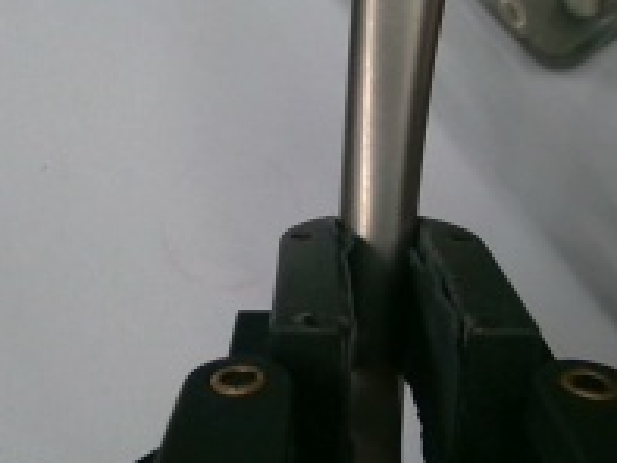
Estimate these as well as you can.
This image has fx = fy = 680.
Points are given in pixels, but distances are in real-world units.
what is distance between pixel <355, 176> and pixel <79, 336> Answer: 12.4 cm or so.
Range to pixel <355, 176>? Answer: Roughly 8.8 cm from the viewpoint.
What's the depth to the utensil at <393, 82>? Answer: Roughly 8.4 cm.
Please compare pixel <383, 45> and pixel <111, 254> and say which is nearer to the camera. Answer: That's pixel <383, 45>.
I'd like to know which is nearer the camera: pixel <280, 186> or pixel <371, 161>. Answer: Closer: pixel <371, 161>
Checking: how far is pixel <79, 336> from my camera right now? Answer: Roughly 18.5 cm from the viewpoint.
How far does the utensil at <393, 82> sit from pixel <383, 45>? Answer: That's roughly 0.5 cm.
